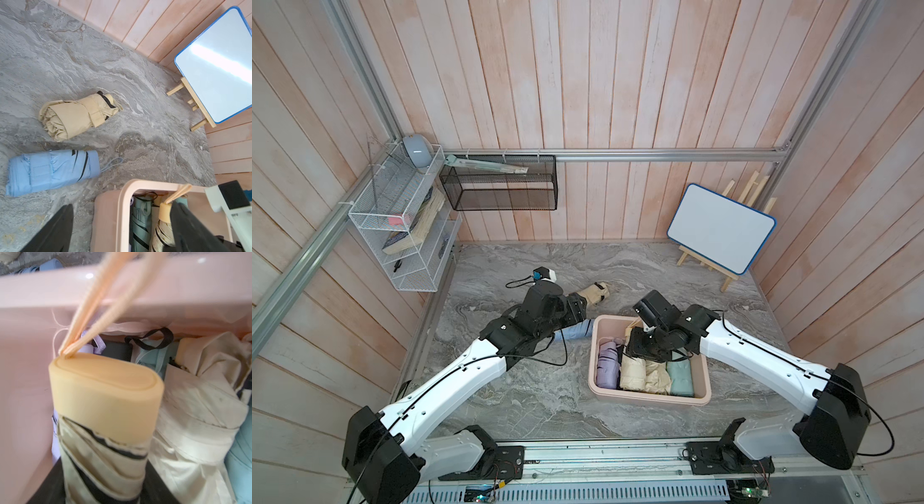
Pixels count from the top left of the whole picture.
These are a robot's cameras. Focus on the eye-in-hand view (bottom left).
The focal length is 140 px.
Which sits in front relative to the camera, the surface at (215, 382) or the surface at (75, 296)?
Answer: surface at (75, 296)
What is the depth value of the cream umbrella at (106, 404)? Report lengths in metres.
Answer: 0.052
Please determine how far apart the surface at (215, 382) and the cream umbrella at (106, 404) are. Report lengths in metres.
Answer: 0.091
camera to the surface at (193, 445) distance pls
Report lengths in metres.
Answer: 0.121
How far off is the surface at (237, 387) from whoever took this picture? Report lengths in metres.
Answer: 0.112
